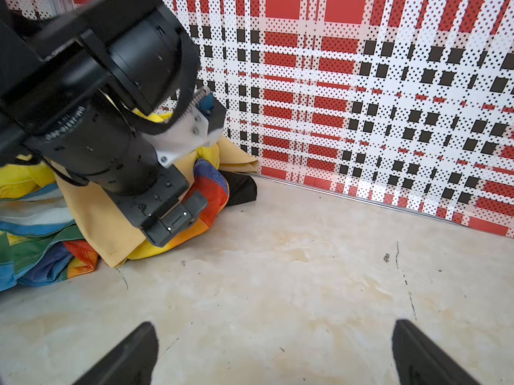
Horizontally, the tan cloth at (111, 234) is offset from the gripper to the left.
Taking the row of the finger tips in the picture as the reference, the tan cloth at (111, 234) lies above it.
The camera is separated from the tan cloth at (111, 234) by 320 mm.
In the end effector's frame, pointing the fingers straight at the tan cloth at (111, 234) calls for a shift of 206 mm to the left and 99 mm down.
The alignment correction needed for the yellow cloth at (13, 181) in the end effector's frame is 334 mm to the left and 44 mm down.
